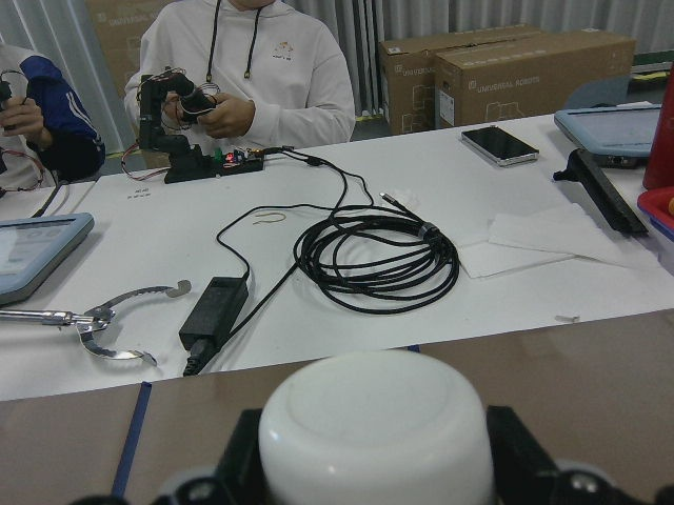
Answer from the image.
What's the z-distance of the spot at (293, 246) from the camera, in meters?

about 0.732 m

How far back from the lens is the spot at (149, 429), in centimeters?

about 39.3 cm

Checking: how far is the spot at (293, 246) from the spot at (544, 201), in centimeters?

about 39.2 cm

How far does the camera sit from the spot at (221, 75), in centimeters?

about 123.8 cm

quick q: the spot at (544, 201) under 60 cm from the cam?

no

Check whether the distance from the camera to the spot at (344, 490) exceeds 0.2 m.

no

